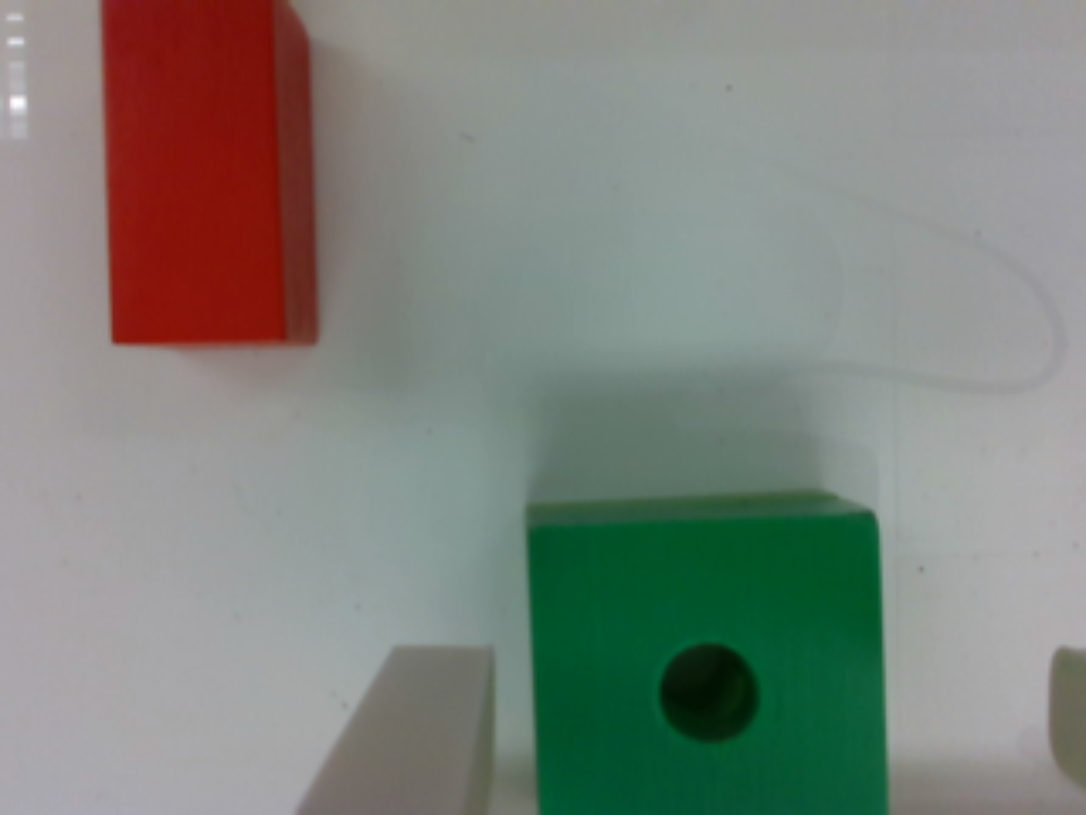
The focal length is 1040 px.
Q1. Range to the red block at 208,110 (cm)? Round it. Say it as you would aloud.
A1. seventeen centimetres

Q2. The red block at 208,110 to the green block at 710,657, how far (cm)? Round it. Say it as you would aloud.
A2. thirteen centimetres

